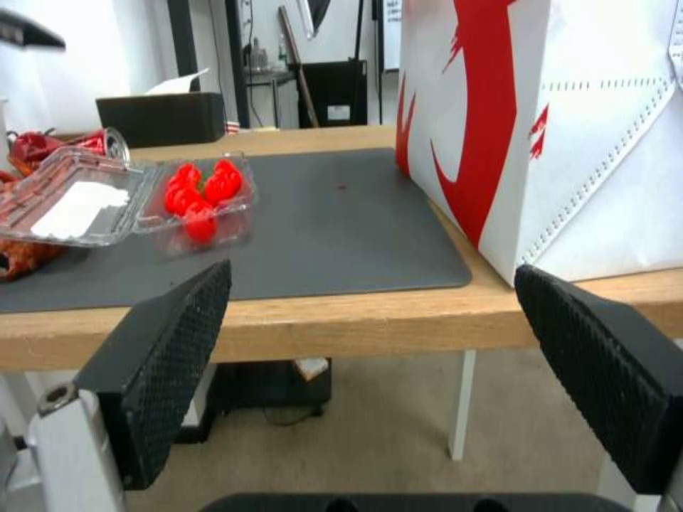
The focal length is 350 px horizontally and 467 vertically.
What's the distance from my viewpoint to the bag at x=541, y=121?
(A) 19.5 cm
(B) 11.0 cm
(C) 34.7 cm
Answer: (A)
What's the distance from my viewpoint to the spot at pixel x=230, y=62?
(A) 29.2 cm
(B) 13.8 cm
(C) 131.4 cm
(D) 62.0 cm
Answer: (C)
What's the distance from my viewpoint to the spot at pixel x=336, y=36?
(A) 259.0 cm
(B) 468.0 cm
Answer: (A)
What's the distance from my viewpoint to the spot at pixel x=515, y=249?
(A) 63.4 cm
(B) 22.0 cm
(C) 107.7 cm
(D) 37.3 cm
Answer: (B)
